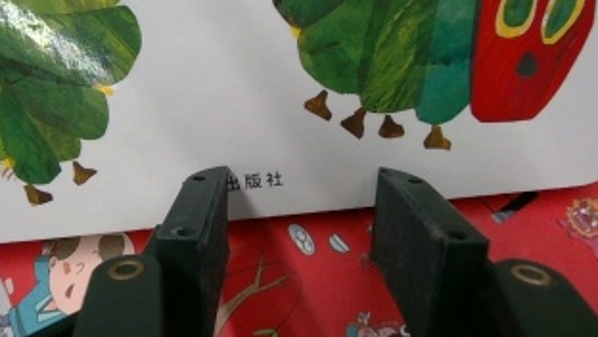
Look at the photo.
- Estimate the distance between the camera and the cover at (238, 54).
A) 3.4 inches
B) 1.6 inches
C) 14.9 inches
D) 7.1 inches
- A
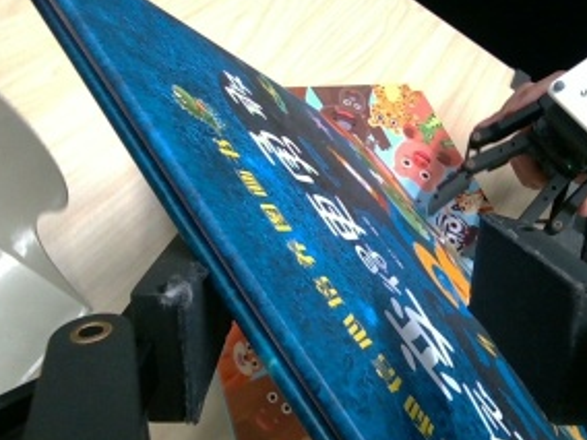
- Estimate the distance between the camera and point (13, 54).
A) 13.7 inches
B) 28.1 inches
- A
